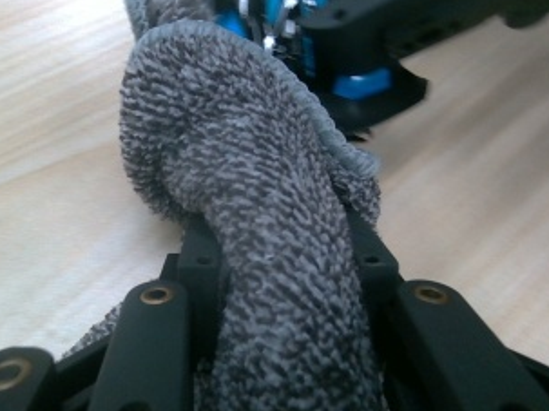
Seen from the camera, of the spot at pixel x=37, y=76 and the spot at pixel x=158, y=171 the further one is the spot at pixel x=37, y=76.
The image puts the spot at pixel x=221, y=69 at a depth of 73 mm.
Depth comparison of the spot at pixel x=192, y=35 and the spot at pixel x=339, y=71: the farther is the spot at pixel x=339, y=71.
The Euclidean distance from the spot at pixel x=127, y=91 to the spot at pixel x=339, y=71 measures 58 mm.
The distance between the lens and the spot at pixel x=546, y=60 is 181 mm.
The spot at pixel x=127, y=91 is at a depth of 72 mm.
